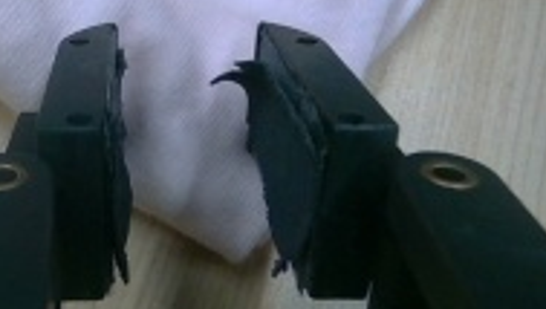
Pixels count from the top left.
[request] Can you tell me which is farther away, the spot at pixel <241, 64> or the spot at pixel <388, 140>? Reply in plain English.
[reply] I think the spot at pixel <241, 64>.
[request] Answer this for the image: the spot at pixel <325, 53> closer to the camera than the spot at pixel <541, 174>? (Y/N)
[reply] Y
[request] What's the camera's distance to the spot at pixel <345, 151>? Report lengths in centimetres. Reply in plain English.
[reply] About 7.1 cm from the camera.
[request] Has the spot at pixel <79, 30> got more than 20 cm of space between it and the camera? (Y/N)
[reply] N
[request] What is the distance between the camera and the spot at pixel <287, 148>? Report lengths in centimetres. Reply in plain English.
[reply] It's roughly 8.0 cm from the lens.
